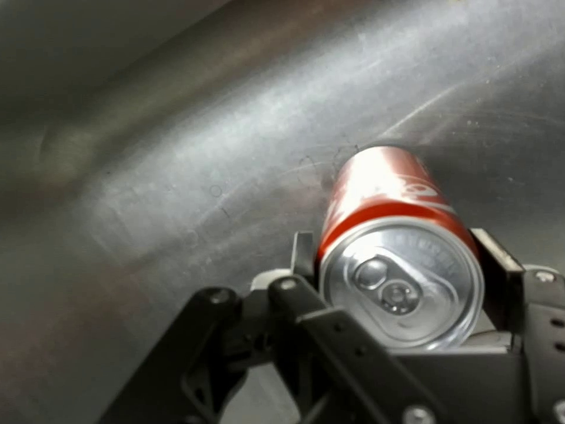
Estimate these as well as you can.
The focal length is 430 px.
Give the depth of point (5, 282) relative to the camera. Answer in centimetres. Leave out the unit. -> 20.0
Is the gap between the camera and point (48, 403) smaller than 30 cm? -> Yes.
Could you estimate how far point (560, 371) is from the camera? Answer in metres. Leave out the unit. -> 0.078
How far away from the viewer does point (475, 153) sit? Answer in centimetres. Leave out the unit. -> 21.6
